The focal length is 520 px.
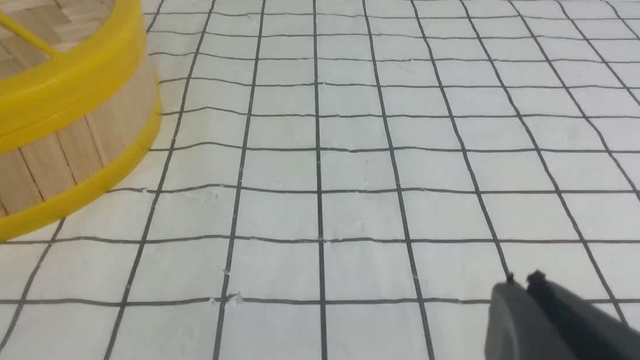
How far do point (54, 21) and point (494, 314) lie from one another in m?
0.282

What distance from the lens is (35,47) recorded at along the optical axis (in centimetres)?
27.0

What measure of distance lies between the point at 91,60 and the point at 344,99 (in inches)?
6.97

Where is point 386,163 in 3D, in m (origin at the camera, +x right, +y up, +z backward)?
(0.042, 0.010, -0.333)

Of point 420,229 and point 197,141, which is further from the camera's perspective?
point 197,141

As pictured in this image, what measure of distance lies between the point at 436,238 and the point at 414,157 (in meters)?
0.070

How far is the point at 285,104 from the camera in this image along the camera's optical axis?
0.383 metres

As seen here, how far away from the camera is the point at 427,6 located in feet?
1.660

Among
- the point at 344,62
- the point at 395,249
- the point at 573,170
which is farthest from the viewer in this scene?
the point at 344,62

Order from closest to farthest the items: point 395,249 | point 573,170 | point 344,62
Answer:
1. point 395,249
2. point 573,170
3. point 344,62

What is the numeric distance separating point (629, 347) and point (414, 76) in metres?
0.345

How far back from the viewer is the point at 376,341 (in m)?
0.239

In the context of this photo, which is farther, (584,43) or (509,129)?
(584,43)

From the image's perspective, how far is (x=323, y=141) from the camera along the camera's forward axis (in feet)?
1.147

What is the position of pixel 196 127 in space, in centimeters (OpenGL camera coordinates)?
(-8.4, 3.6, -36.0)

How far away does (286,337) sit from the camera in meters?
0.240

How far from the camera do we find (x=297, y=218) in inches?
11.69

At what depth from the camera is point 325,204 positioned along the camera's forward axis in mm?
305

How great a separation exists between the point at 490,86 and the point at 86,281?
30.8 cm

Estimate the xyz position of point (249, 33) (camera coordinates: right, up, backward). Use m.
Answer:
(-0.062, 0.127, -0.463)

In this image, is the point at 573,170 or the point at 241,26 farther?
the point at 241,26

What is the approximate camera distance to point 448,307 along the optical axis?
0.828ft

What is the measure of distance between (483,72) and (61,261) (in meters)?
0.325
